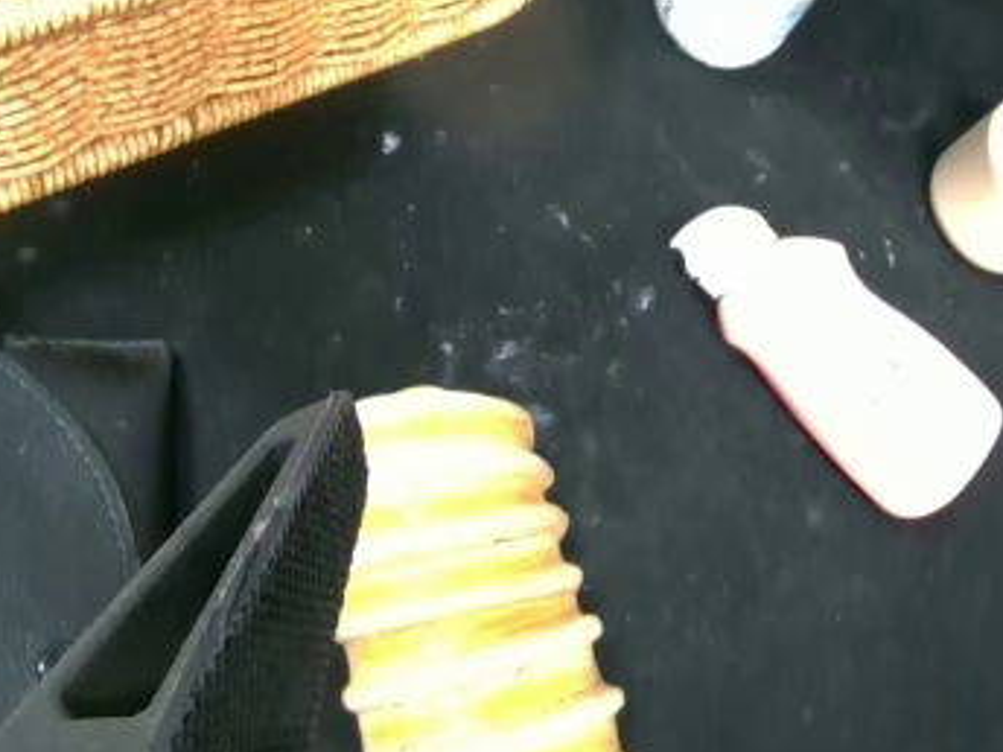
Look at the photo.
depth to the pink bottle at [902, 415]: 289 millimeters
